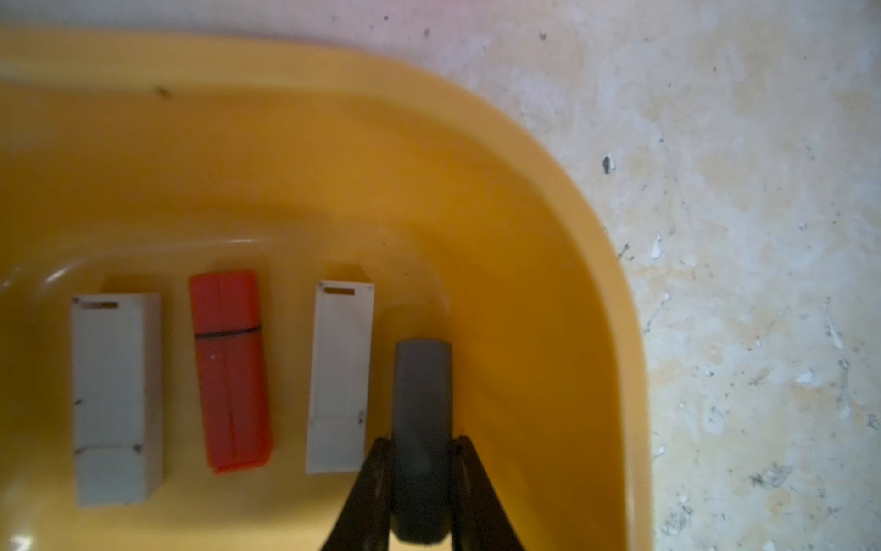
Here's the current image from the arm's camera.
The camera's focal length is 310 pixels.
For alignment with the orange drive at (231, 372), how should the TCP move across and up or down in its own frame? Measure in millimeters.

58 left and 24 up

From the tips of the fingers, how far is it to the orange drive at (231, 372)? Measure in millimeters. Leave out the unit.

63

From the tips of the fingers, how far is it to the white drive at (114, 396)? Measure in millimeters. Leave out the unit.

90

